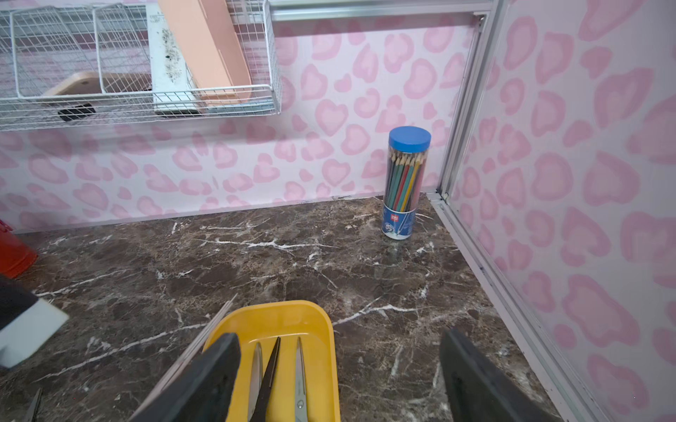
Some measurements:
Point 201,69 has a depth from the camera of 12.2 inches.
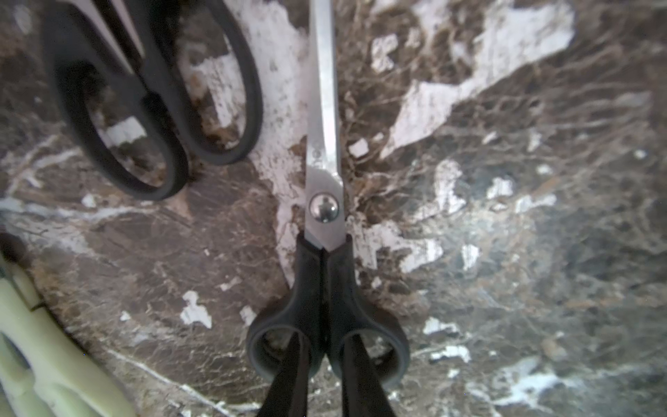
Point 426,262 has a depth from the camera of 3.1 inches.
